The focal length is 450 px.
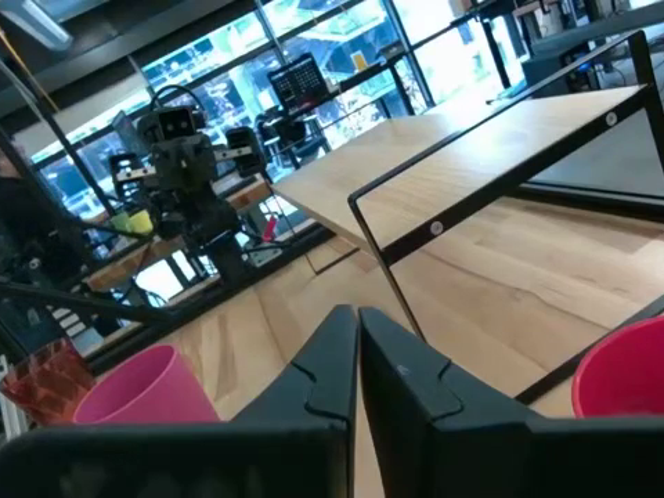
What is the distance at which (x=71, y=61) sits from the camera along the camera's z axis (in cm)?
439.7

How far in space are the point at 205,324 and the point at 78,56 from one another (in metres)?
4.804

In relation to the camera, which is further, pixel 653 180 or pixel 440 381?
pixel 653 180

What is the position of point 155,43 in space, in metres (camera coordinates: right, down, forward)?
(-1.799, -2.094, 4.547)

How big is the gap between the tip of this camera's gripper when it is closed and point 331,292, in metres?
0.495

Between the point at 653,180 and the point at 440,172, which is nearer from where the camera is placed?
the point at 440,172

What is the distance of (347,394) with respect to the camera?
0.216ft

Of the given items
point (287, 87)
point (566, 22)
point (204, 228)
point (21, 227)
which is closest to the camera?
point (204, 228)

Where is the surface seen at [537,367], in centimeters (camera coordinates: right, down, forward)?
(14.8, 8.5, 32.8)

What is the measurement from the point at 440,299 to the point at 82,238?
2150mm

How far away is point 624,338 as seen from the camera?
19.7 cm

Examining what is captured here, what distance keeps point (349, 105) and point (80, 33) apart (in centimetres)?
273.8

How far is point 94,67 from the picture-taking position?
444.9 centimetres

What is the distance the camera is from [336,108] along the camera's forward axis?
15.565ft

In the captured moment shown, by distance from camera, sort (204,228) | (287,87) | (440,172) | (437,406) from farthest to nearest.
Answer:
(287,87) → (204,228) → (440,172) → (437,406)

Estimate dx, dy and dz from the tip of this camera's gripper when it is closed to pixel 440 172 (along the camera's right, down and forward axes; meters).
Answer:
(0.067, -0.071, 0.206)

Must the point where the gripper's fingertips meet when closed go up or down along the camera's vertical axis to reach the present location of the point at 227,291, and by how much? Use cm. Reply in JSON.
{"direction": "down", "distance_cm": 5.3}

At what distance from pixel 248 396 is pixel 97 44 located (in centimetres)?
500.6

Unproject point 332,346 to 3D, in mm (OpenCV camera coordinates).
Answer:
(0, 18, 82)

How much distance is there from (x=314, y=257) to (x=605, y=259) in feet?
1.436

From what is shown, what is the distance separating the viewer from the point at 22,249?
1967 millimetres

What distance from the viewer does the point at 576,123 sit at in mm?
278

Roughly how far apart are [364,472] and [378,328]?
264 mm

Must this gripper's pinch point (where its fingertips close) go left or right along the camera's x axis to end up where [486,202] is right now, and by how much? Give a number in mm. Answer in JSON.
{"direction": "right", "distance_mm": 81}

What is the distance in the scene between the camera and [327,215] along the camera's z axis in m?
0.357

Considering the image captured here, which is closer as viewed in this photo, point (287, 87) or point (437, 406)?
point (437, 406)

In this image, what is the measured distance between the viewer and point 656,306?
32.9cm
